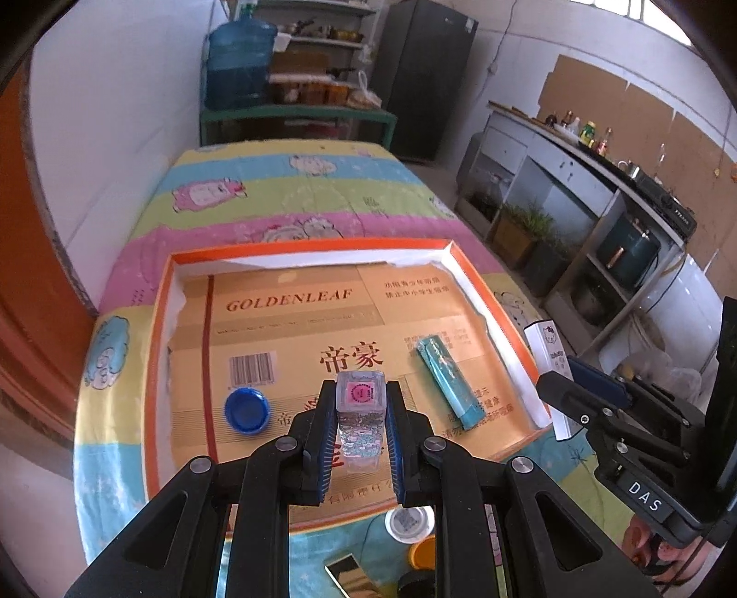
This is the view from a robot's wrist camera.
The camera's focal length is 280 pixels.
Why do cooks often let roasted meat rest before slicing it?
Resting helps the meat keep more of its juices when it is cut.
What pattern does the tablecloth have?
Colorful stripes with cartoon animals
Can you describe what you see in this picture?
A black gripper holds a small clear object over an orange-rimmed cardboard tray on a colorful table, with a second gripper at the right and a kitchen area behind.
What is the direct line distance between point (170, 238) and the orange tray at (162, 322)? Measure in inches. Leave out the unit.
5.9
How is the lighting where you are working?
It looks like daylight indoors, with a bright window at the top right.
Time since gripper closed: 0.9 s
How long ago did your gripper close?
My gripper closed 0.9 s ago.
